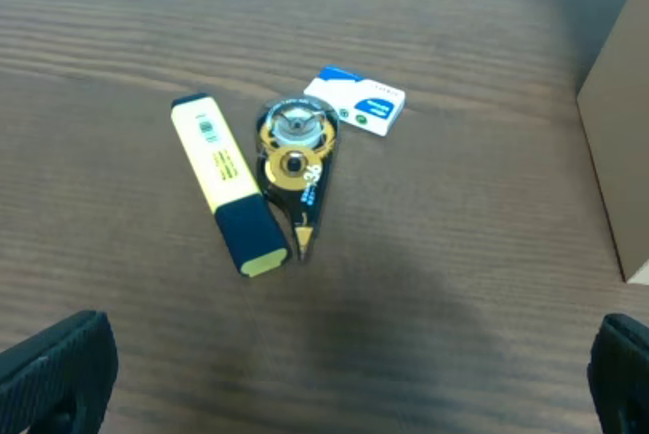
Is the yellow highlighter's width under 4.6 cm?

yes

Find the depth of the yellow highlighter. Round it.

24 cm

